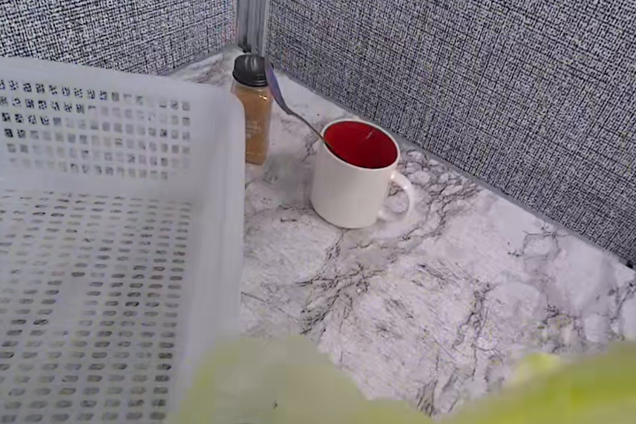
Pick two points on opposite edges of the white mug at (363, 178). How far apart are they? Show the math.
Physical size ≈ 10.5 cm
Edge pixels: (359, 227), (369, 123)
Size in pixels = √((369 - 359)² + (227 - 123)²) = 104 px
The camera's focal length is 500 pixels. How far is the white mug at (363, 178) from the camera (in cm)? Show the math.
Distance = focal length × physical size / size in pixels = 500 × 10.5 / 104 = 50.5 cm
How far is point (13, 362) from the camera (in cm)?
35.4
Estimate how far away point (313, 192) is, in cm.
52.6
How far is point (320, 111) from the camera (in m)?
0.673
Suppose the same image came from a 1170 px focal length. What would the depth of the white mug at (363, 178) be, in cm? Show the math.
Distance = focal length × physical size / size in pixels = 1170 × 10.5 / 104 = 118.1 cm
